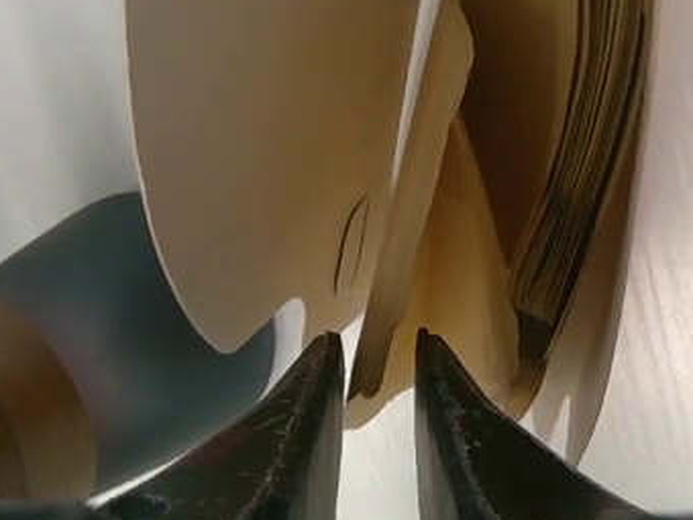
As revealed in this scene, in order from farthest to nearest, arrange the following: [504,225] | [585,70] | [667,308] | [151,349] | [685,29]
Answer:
[151,349]
[667,308]
[685,29]
[504,225]
[585,70]

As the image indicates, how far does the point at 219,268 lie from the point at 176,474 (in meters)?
0.051

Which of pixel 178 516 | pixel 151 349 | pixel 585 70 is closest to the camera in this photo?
pixel 178 516

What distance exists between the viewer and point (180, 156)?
0.108 meters

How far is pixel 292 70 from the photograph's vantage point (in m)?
0.128

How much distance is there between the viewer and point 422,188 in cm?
13.1

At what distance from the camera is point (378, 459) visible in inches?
10.34

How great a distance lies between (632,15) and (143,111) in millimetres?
58

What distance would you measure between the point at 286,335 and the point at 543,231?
0.167 metres

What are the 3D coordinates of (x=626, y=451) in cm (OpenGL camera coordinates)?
(7.8, -5.3, -21.9)

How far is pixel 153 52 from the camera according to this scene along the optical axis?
0.307ft

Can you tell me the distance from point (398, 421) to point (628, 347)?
0.259ft

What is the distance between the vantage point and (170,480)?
8.4cm

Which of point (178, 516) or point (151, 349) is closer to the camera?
point (178, 516)

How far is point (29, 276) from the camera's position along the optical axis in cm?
22.6

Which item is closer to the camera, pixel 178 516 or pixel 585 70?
pixel 178 516

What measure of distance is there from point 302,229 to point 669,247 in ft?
0.311

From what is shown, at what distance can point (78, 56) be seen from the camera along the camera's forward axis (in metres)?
0.267

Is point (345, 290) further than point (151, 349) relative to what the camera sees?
No

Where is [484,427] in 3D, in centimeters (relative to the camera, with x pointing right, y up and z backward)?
(1.7, -2.1, -9.9)

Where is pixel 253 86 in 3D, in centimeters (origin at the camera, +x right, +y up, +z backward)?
(-1.4, 2.6, -11.8)

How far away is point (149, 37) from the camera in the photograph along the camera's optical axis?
9.2 centimetres
